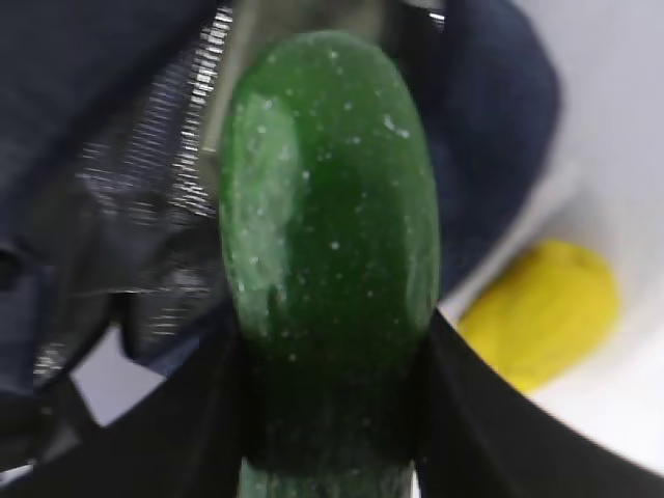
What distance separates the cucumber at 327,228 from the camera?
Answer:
8.2 centimeters
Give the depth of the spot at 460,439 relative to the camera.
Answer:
7.3 centimeters
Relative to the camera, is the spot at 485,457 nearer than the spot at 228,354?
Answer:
yes
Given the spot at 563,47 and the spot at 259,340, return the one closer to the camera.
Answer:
the spot at 259,340
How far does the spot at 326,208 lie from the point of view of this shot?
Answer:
8.2 centimeters
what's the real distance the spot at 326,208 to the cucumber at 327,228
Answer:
0.3 centimeters
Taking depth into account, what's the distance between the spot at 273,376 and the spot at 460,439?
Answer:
3.3 centimeters
